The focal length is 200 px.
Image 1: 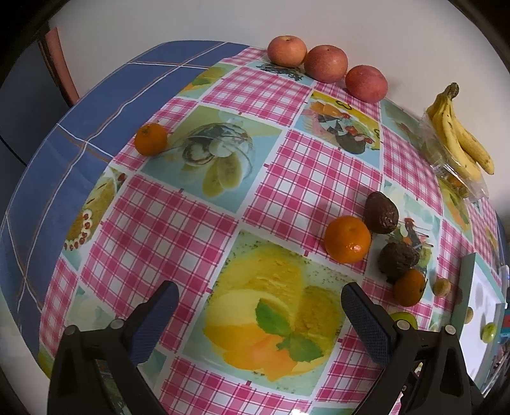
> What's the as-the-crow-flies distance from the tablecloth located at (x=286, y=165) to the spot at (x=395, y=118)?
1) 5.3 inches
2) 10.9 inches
2
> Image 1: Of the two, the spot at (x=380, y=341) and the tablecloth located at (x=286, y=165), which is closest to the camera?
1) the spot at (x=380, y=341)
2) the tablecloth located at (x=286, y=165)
1
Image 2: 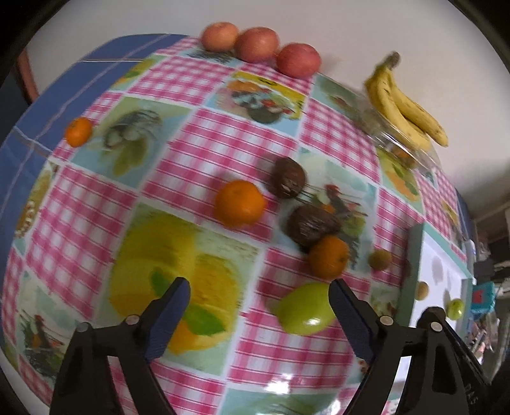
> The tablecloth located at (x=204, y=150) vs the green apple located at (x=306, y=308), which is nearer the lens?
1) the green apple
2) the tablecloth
1
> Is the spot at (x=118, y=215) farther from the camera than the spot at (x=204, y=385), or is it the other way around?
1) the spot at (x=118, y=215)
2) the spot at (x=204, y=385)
1
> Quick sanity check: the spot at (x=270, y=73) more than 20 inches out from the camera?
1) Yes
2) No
2
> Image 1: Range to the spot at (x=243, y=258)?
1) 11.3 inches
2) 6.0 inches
2
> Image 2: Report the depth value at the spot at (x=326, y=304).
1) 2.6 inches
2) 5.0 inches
2
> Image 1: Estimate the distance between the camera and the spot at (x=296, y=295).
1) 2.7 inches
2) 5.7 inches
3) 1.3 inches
2
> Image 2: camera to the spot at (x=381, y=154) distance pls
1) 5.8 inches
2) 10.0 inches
2
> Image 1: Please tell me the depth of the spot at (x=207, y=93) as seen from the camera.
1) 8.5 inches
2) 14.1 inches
1
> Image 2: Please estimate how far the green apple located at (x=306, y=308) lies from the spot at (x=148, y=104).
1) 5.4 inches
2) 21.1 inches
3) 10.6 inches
3
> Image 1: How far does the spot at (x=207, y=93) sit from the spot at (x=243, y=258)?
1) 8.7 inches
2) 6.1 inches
1
